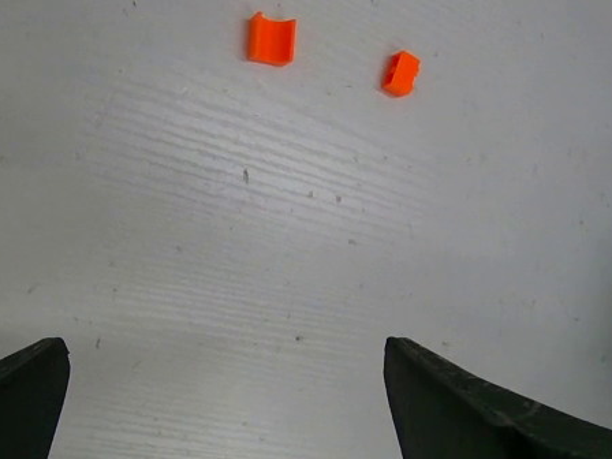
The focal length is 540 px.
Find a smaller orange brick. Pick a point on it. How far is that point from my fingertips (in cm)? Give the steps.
Where the fingertips would meet: pixel (221, 350), depth ≈ 14.9 cm
Smaller orange brick: pixel (399, 74), depth ≈ 22.6 cm
Forward = object depth - fingertip depth = 22.6 - 14.9 = 7.7 cm
Right of the fingertips ≈ 7.3 cm
Down from the fingertips ≈ -10.9 cm
Straight-line distance = √(forward² + right² + down²) = √(7.7² + 7.3² + (-10.9)²) = 15.2 cm
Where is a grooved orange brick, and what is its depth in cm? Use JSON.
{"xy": [272, 38], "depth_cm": 20.6}
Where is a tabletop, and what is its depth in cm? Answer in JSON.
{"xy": [7, 161], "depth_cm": 18.5}
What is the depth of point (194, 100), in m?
0.204
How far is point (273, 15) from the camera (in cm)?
21.0
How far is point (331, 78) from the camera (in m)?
0.222
